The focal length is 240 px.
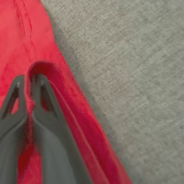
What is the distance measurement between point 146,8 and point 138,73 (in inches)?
1.26

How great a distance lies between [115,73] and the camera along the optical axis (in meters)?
0.113

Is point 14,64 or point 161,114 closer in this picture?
point 161,114

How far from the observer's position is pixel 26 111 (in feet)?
0.268

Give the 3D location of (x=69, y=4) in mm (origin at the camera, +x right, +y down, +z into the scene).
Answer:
(-12, -51, 142)

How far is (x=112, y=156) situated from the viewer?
98 mm

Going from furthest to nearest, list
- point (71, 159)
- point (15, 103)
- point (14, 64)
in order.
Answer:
point (14, 64), point (15, 103), point (71, 159)

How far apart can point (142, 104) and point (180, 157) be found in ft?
0.071

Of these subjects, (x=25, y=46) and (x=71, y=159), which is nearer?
(x=71, y=159)

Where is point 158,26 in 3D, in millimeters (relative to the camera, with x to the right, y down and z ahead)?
(27, -28, 113)

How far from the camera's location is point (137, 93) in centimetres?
10.6

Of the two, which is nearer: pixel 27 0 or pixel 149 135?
pixel 149 135

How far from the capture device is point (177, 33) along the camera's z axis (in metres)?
0.108

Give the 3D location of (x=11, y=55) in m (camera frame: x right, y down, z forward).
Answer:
(-0.047, -0.021, 0.138)

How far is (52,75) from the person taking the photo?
0.366 feet

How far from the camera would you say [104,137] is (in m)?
0.101

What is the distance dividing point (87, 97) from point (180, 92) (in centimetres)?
3.6

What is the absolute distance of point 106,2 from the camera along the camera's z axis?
13.0 centimetres

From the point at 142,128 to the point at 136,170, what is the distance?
15mm

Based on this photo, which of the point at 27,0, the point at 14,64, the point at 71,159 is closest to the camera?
the point at 71,159

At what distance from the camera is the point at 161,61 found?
0.107 metres

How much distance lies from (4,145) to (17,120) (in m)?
0.011

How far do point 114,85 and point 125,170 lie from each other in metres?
0.034
